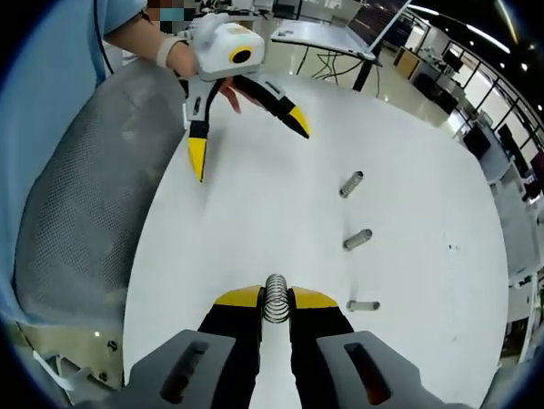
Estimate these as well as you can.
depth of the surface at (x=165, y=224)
24.1 cm

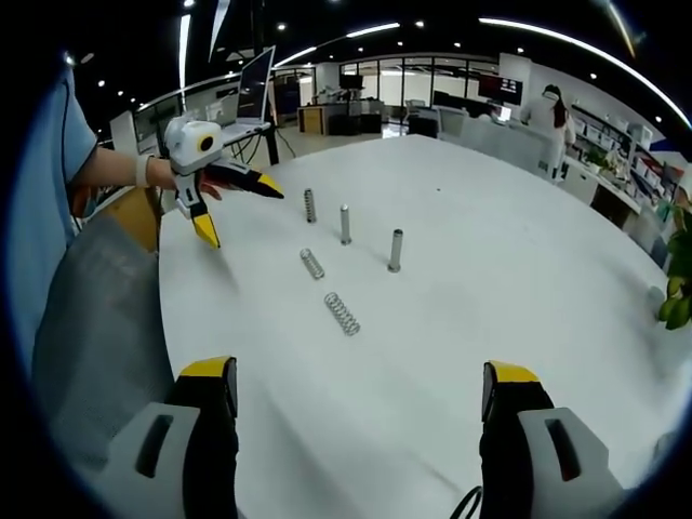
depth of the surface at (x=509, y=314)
23.2 cm

